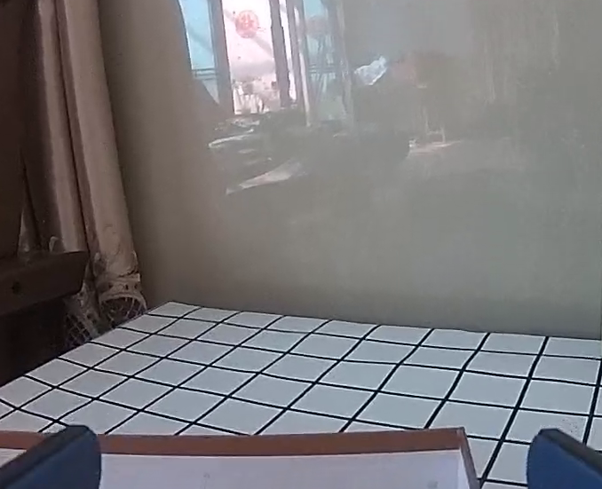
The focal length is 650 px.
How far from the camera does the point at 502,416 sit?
1.207 feet

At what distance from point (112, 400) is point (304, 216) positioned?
0.791 feet

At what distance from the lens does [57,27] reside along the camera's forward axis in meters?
0.632

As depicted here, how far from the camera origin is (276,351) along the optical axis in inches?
19.89

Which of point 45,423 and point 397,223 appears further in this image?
point 397,223

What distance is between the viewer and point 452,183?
0.518m

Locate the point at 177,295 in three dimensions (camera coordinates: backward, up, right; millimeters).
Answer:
(-691, -54, -131)

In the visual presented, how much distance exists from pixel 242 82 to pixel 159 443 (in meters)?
0.384

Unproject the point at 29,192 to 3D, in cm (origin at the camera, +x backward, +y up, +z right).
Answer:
(-65.6, 5.7, -28.5)

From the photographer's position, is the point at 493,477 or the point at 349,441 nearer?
the point at 349,441

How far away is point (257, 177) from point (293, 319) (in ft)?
0.445

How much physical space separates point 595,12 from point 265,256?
0.363m

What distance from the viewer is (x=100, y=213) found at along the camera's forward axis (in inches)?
26.17

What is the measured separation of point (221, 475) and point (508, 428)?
166 mm

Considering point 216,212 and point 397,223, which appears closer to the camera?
point 397,223

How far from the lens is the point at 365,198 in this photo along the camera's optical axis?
560 mm

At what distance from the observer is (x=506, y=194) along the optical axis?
49.6 centimetres

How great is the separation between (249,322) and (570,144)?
0.999 feet

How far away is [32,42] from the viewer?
2.069 feet

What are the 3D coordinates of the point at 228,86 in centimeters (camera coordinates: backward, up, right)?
(-60.4, 14.7, -6.8)

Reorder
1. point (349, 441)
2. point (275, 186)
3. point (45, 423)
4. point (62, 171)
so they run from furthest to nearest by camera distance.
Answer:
point (62, 171) → point (275, 186) → point (45, 423) → point (349, 441)

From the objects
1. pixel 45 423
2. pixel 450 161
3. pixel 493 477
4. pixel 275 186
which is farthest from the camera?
pixel 275 186

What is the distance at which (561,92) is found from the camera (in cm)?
45.7
